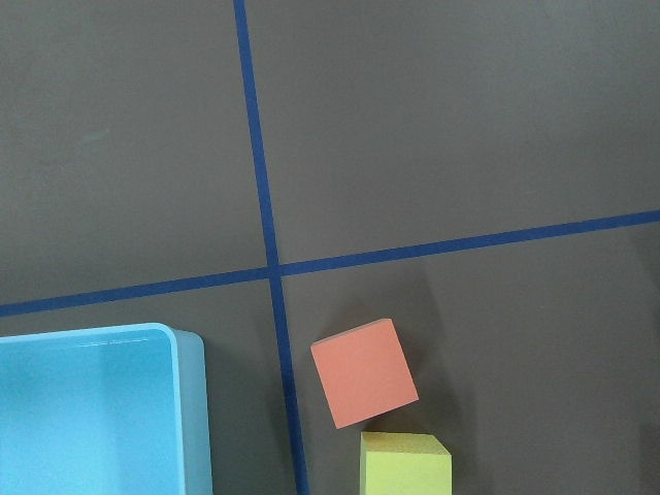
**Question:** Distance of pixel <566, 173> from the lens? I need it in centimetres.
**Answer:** 42.6 centimetres.

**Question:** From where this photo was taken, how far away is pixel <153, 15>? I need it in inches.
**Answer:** About 17.5 inches from the camera.

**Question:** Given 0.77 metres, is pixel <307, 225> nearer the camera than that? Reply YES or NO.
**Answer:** YES.

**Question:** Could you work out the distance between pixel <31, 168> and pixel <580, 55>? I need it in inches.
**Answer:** It's about 20.0 inches.

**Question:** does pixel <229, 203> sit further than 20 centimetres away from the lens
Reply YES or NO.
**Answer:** YES.

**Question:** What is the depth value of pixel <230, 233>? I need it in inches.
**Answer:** About 16.5 inches from the camera.

